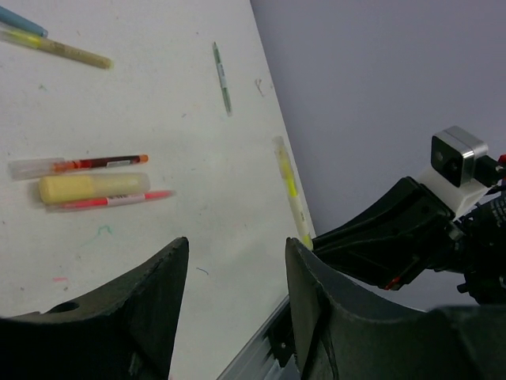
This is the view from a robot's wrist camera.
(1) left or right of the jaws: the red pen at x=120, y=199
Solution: left
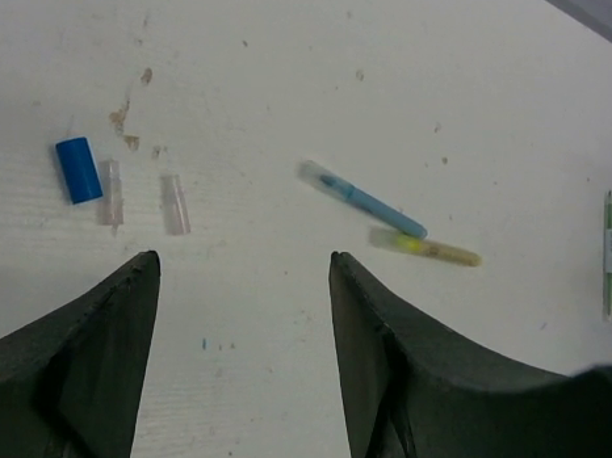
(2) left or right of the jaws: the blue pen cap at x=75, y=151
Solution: left
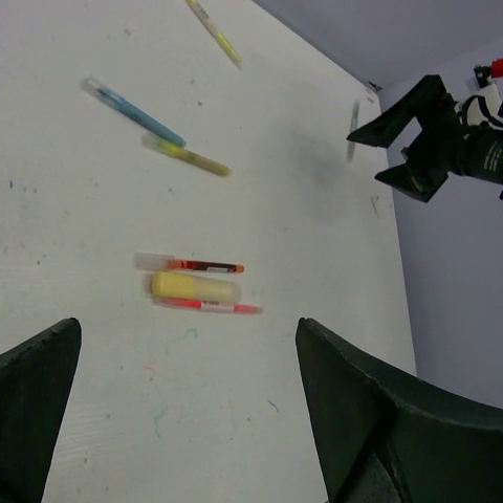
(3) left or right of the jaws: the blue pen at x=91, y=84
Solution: left
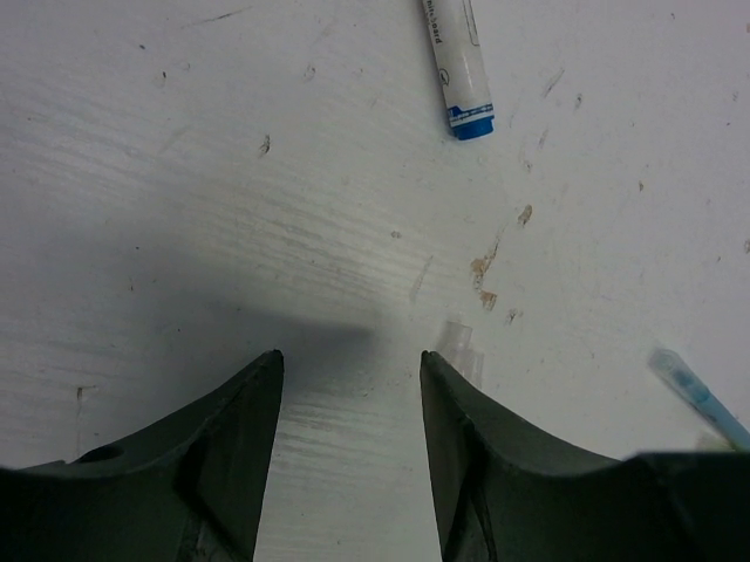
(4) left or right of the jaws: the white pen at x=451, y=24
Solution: right
